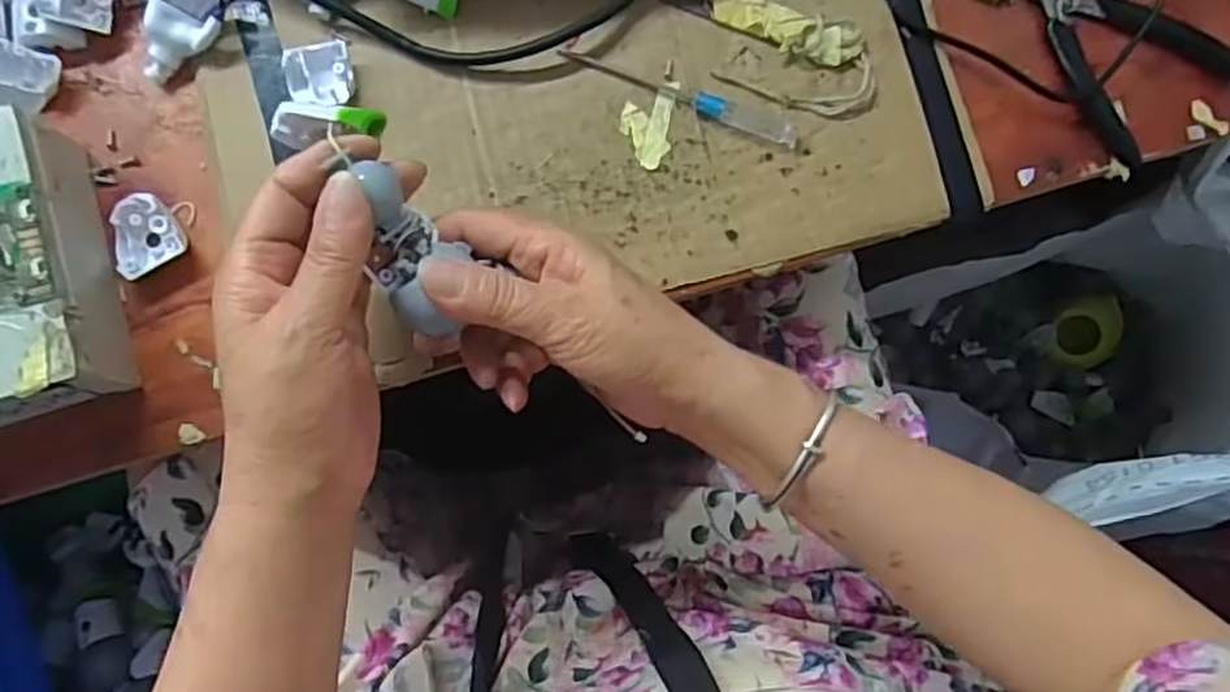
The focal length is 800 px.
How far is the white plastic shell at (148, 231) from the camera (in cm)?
37.2
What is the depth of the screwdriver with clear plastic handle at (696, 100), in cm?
39.6
